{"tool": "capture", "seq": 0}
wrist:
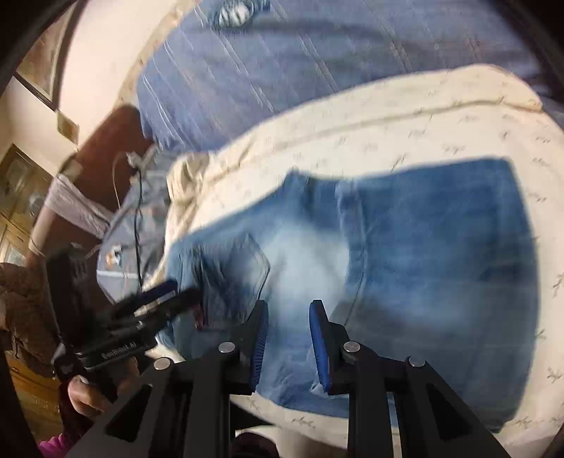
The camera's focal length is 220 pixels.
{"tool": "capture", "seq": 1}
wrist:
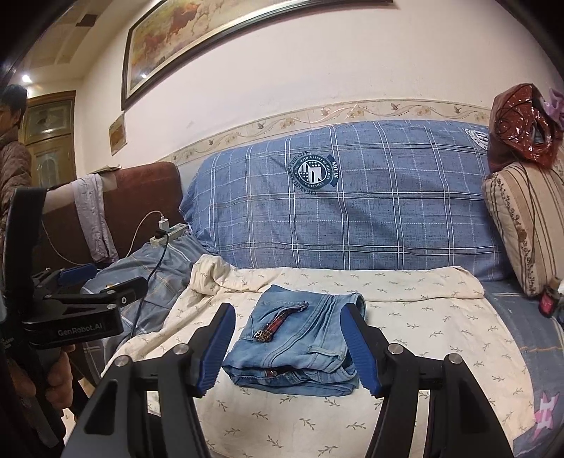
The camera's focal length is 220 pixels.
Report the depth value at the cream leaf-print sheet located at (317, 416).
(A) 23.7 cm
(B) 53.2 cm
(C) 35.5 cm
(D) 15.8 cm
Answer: A
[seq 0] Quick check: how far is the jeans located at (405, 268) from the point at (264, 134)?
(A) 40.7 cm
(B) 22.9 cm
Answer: A
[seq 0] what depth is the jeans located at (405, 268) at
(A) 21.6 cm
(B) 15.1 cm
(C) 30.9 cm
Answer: B
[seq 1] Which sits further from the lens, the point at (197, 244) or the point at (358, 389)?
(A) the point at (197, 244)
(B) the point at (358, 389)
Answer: A
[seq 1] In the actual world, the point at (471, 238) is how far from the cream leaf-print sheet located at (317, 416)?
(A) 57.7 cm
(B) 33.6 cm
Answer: A
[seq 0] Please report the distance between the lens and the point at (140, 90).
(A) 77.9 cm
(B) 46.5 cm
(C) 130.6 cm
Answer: B
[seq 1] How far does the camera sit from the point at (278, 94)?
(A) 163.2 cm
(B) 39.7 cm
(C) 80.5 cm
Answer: C
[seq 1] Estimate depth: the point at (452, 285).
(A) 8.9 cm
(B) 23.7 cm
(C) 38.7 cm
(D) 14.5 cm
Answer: C
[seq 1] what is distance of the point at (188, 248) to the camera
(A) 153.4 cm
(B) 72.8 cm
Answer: B
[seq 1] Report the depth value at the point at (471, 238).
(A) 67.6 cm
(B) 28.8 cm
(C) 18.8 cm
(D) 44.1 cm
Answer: D
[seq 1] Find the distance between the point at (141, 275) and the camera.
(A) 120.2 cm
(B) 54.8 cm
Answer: B
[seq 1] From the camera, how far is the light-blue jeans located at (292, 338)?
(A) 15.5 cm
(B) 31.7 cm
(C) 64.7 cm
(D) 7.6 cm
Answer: B
